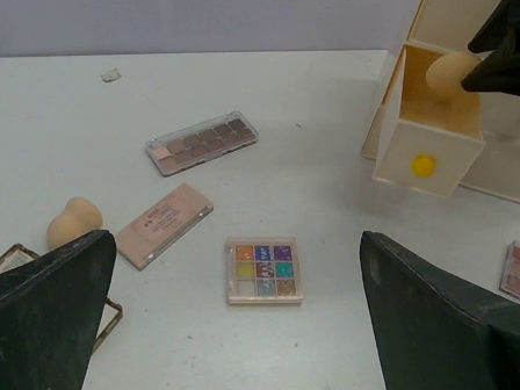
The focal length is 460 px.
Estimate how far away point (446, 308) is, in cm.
8.4
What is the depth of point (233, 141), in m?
0.559
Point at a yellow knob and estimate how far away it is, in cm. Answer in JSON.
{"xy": [424, 166], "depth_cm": 39.7}
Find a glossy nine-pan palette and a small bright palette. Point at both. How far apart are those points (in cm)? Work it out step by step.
Glossy nine-pan palette: at (179, 151), depth ≈ 54.0 cm
Small bright palette: at (264, 265), depth ≈ 45.0 cm
Difference in the image plane ≈ 15.5 cm
Depth difference = 54.0 - 45.0 = 9.0 cm
Distance = √(difference in the image plane² + depth difference²) = √(15.5² + 9.0²) = 17.9 cm
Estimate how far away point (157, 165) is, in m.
0.523
